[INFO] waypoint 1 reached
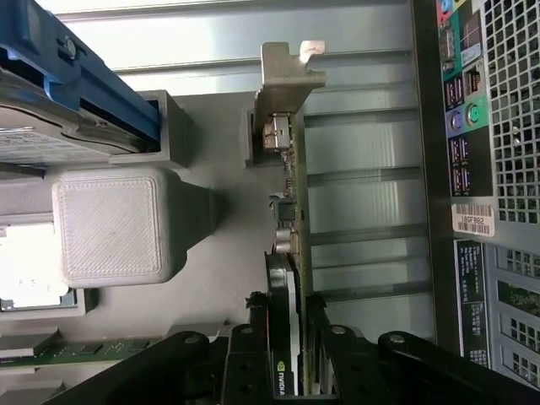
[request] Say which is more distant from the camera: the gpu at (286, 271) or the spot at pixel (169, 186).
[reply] gpu at (286, 271)
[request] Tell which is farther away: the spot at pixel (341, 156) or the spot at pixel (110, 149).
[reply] spot at pixel (341, 156)
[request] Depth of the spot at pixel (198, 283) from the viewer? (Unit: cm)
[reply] 22.0
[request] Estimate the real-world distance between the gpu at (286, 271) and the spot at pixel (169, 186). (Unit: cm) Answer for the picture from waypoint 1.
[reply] 7.8
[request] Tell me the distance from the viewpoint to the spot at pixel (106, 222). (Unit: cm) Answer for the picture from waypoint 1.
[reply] 7.7
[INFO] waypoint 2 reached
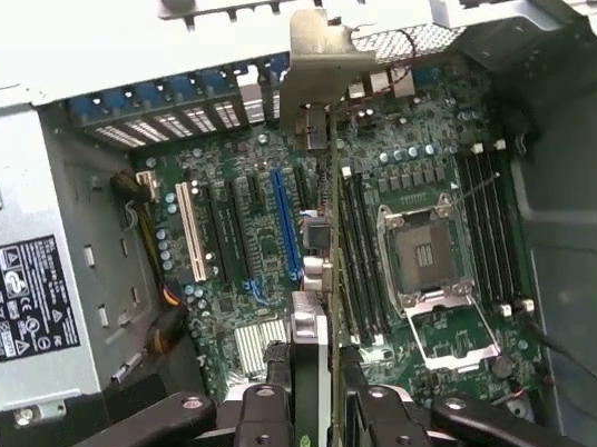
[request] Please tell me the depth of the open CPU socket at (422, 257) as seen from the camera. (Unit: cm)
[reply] 39.7
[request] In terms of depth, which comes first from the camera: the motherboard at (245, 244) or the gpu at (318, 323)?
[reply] gpu
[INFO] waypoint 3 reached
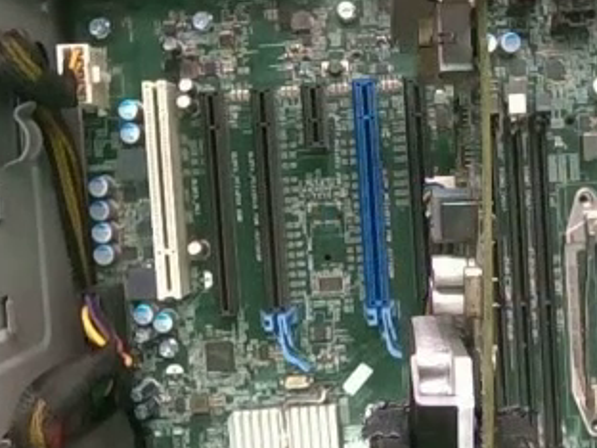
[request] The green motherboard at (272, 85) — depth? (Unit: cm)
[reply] 31.2
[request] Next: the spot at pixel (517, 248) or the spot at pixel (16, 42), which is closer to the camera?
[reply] spot at pixel (16, 42)
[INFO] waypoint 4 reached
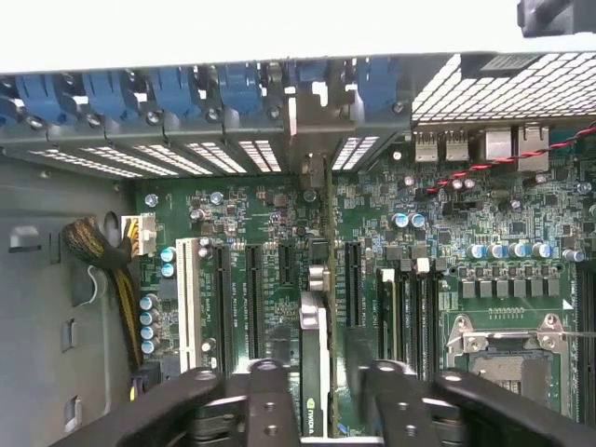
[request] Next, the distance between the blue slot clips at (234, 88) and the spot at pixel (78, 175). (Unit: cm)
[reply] 12.1
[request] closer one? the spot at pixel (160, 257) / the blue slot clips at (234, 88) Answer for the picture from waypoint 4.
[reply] blue slot clips at (234, 88)
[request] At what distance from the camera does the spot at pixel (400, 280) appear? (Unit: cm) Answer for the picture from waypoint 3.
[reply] 30.8
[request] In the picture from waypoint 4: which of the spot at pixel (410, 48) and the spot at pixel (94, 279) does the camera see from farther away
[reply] spot at pixel (94, 279)
